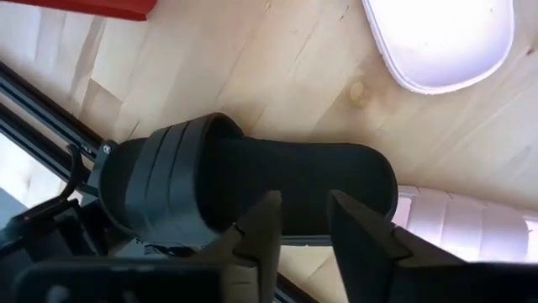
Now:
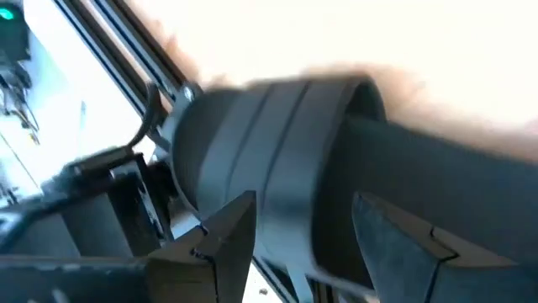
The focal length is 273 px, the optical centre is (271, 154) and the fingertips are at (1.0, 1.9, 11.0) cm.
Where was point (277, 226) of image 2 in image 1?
[183, 215]
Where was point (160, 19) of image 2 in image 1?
[72, 94]
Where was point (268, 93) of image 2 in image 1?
[165, 133]
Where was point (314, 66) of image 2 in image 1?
[197, 109]
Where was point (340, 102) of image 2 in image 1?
[202, 132]
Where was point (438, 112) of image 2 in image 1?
[275, 125]
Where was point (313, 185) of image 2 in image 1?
[193, 184]
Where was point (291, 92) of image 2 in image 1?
[178, 130]
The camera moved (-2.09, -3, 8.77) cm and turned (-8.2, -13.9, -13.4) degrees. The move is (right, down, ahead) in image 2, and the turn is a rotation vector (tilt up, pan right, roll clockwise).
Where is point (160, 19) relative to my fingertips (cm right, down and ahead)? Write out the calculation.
In image 1: (72, 94)
Lens distortion: small, but the point shifts too little to triangulate reliably
Depth ≈ 25.0 cm
Right of the camera = (x - centre x) × depth / focal length = (160 - 271) × 25.0 / 273 = -10.2 cm
Down from the camera = (y - centre y) × depth / focal length = (19 - 154) × 25.0 / 273 = -12.4 cm
Offset = (right, down, depth) - fingertips = (-10.2, -12.4, 25.0) - (1.0, 1.9, 11.0) = (-11.2, -14.3, 14.0) cm
Is that point where the fingertips would close? no
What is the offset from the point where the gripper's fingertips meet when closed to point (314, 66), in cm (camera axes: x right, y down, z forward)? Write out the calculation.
In image 1: (197, 109)
Lens distortion: small
Corrected for the turn = (197, 109) rotated by (8.2, 13.9, 13.4) degrees = (280, 61)
Shift in x = 280 - 314 = -34 px
Pixels from centre = 280 - 271 = 9 px
Depth = (focal length × move right - pixels from centre × move ahead) / shift = (273 × (-2.09) - 9 × 8.77) / (-34) = (-570.57 - 78.93) / (-34) = -649.5 / (-34) = 19.1 cm
Right of the camera = (x - centre x) × depth / focal length = (314 - 271) × 19.1 / 273 = 3.0 cm
Down from the camera = (y - centre y) × depth / focal length = (66 - 154) × 19.1 / 273 = -6.2 cm
Offset = (right, down, depth) - fingertips = (3.0, -6.2, 19.1) - (1.0, 1.9, 11.0) = (2.0, -8.1, 8.1) cm
Is that point where the fingertips would close? no
